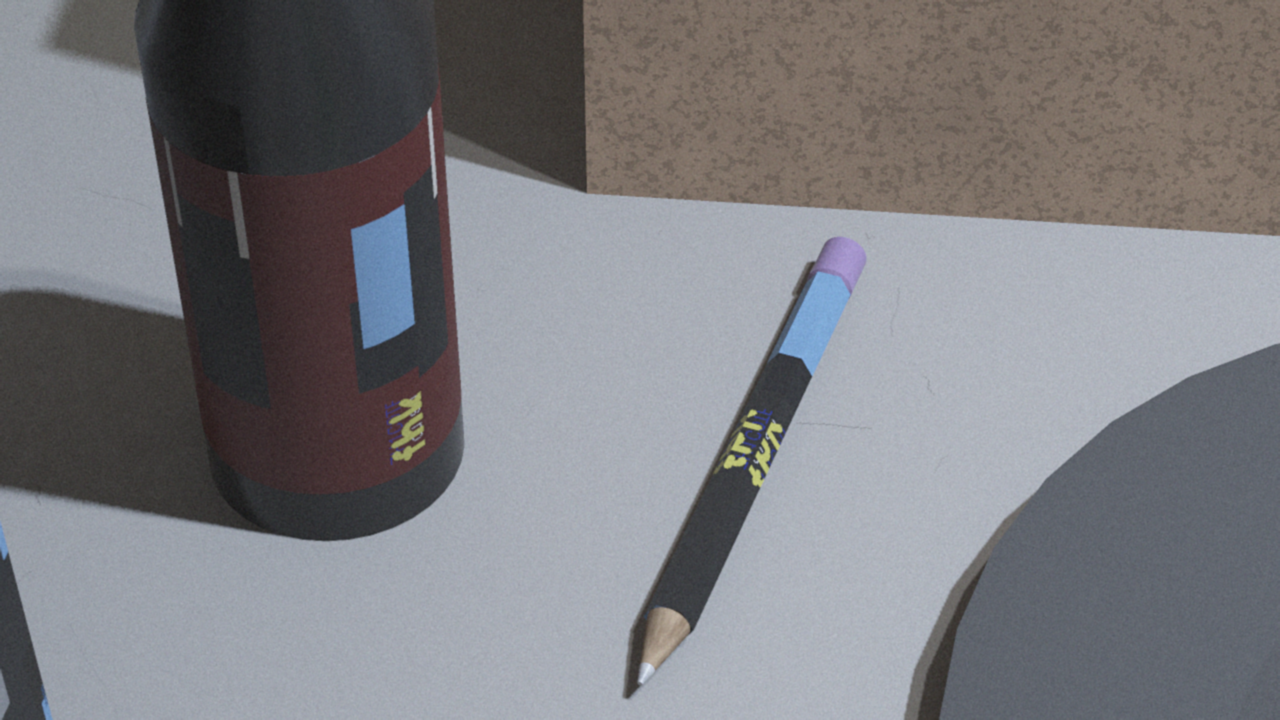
Can you measure the surface at (115, 160) to the pencil seen at (749, 454) in cm? Format: JSON
Answer: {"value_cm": 19.1}
How far apart, point to point, are the surface at (170, 341) and the surface at (716, 559) in cm? Format: JSON
Answer: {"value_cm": 14.5}
For the log: distance between the surface at (926, 402) and the surface at (1009, 127) in cm? Format: JSON
Answer: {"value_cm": 7.3}
Camera-to-pencil seen at (749, 454) range in cm? Format: JSON
Answer: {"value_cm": 54.8}
Distance of the surface at (1009, 127) from the lens in cm? Format: JSON
Answer: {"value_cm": 59.9}
Give me the range from the camera to the surface at (170, 341). Use cm. Format: JSON
Answer: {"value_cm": 58.8}
